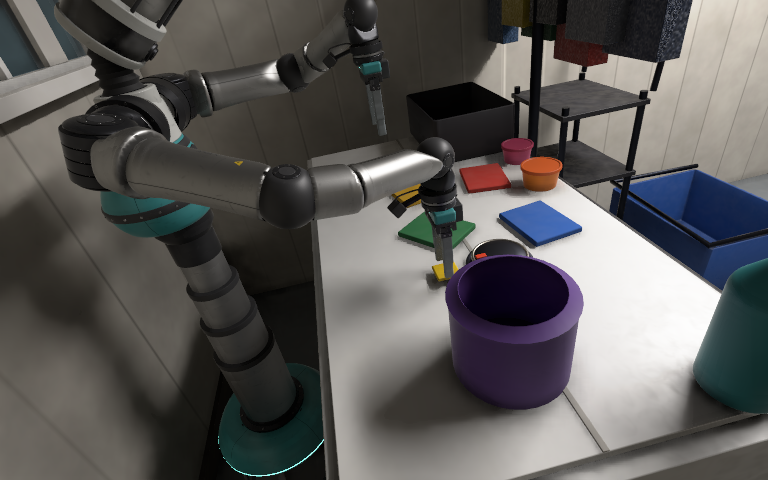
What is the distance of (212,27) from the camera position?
63.84 inches

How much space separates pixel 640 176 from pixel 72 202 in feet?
7.827

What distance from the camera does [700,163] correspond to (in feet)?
7.967

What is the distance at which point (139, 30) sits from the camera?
64.0 centimetres

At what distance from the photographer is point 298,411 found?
117.5 cm

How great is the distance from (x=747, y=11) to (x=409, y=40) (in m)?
1.719

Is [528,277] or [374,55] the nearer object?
[528,277]

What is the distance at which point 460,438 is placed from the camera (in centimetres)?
55.0

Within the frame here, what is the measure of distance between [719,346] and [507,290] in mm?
279

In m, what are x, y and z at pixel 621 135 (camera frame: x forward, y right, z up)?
(2.227, 1.316, 0.579)

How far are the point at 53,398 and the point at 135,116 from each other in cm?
65.9

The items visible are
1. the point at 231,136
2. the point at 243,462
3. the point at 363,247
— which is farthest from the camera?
the point at 231,136

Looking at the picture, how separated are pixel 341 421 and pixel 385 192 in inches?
13.71

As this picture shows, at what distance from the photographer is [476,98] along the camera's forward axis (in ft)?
5.048

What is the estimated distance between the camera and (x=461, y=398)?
600 millimetres

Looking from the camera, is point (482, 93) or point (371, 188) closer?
point (371, 188)

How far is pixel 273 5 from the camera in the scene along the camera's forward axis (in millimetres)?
1620

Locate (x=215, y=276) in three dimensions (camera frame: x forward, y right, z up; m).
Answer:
(0.908, -0.381, -0.082)

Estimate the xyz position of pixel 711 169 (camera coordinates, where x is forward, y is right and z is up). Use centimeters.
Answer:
(246.8, 201.1, 43.3)

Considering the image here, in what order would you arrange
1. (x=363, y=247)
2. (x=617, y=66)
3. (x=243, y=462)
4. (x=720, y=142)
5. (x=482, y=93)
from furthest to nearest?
(x=720, y=142) > (x=617, y=66) > (x=482, y=93) > (x=243, y=462) > (x=363, y=247)

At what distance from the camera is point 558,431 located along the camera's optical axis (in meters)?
0.538

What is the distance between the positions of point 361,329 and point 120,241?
0.925 meters
